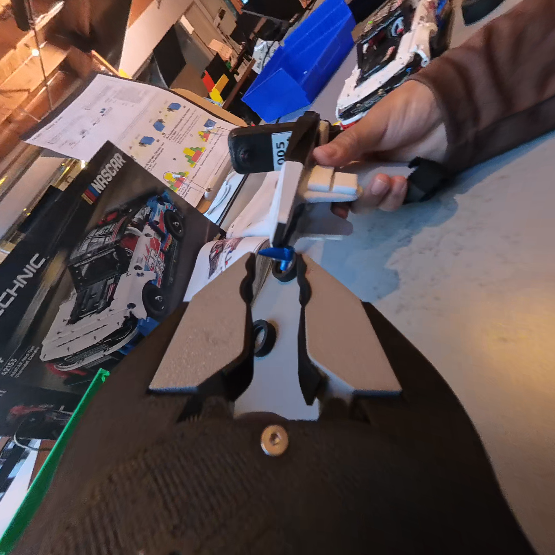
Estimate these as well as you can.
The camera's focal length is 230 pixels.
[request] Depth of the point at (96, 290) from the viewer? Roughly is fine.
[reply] Roughly 15 in
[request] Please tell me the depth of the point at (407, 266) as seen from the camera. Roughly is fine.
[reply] Roughly 8 in
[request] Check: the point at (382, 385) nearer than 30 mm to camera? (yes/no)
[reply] No
